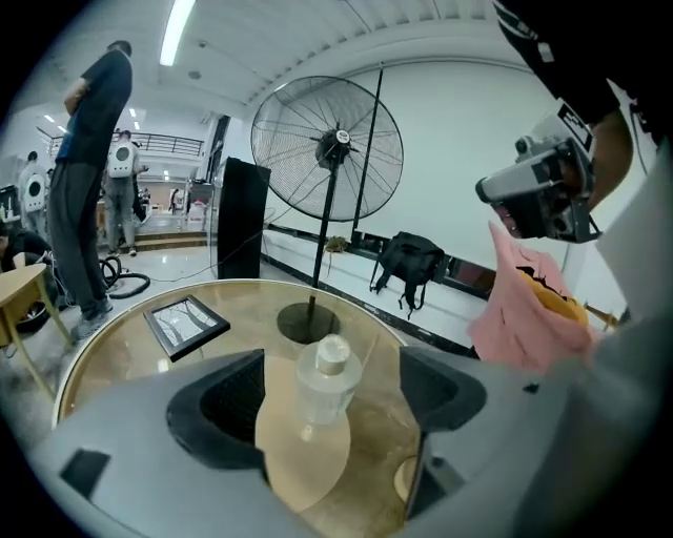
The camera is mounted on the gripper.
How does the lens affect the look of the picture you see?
The wide fisheye lens bends straight lines and leaves the corners of the picture black.

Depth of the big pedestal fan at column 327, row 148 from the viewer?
~666 millimetres

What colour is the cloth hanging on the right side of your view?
The cloth is pink.

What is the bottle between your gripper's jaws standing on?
The bottle is standing on the round table.

